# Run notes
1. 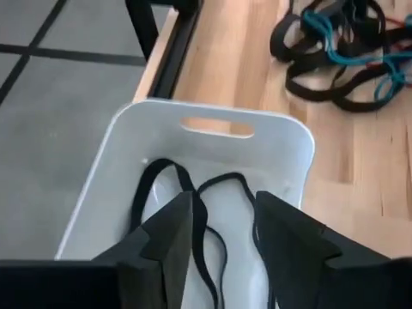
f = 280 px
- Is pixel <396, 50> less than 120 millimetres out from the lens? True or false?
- False
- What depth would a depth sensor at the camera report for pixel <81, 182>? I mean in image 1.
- The depth is 1241 millimetres.
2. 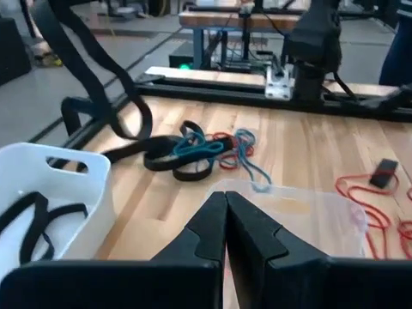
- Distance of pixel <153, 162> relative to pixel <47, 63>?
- roughly 3869 millimetres
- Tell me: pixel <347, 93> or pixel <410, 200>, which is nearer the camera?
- Pixel <410, 200> is the nearer one.
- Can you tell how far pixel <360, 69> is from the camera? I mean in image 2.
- 2977 millimetres, roughly.
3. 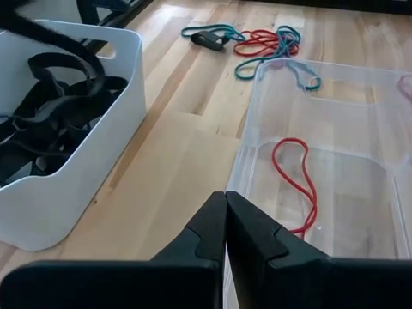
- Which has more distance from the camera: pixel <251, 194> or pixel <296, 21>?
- Pixel <296, 21>, I'd say.
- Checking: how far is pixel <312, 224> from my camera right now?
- Maybe 212 millimetres.
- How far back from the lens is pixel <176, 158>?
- Looks like 259 millimetres.
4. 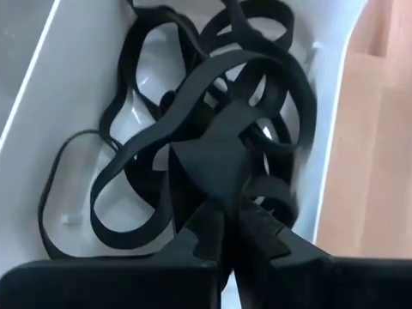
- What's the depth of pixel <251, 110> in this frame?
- Roughly 145 millimetres.
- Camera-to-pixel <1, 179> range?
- 109 millimetres.
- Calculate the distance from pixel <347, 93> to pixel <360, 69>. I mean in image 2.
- Approximately 2864 millimetres.
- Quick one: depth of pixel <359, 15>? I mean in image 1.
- I'd estimate 303 millimetres.
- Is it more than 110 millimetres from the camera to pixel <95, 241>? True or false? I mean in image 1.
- True
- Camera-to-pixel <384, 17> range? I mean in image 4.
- Depth: 210 millimetres.
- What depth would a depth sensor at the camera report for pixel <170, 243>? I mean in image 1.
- Estimated at 64 millimetres.
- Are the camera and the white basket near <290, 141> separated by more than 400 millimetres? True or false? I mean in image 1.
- False
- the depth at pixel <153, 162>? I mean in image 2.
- Looks like 389 millimetres.
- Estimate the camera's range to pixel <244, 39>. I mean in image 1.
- Approximately 327 millimetres.
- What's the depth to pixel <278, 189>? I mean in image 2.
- About 379 millimetres from the camera.
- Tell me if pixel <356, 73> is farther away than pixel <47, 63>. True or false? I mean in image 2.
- False
